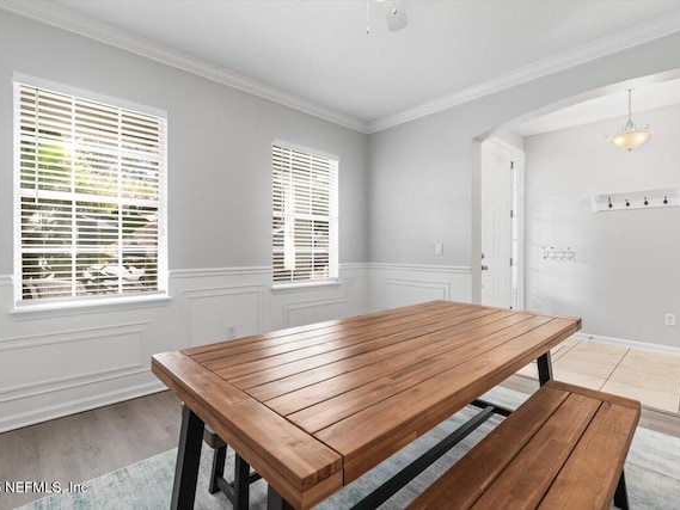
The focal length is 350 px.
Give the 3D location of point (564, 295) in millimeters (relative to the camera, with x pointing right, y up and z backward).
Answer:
(3011, -545, -4734)

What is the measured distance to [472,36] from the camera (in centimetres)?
266

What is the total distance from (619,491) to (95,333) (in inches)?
127

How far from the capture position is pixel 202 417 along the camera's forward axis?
3.22 ft

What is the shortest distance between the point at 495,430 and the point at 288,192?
3017 mm

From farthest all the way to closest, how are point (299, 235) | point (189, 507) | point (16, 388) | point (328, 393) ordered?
point (299, 235) → point (16, 388) → point (189, 507) → point (328, 393)

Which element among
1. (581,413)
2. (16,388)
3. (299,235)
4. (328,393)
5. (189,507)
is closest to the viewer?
(328,393)

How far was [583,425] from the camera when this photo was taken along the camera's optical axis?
4.75ft

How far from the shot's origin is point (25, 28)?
229 cm

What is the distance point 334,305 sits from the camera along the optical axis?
419cm

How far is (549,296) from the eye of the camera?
192 inches

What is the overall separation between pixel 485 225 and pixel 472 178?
922 millimetres

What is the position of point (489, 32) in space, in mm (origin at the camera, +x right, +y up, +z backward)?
(1107, 1647, -2615)

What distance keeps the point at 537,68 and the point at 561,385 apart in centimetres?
265

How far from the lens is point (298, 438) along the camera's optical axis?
783 millimetres

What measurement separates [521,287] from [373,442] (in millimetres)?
4960

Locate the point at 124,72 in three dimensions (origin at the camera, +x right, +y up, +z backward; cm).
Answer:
(-164, 139, -267)

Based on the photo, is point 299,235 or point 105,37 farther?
point 299,235

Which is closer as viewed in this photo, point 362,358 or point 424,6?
point 362,358

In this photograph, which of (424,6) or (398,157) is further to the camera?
(398,157)

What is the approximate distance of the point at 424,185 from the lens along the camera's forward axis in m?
3.99

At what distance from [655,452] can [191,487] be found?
8.31ft

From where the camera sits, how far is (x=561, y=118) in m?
4.38
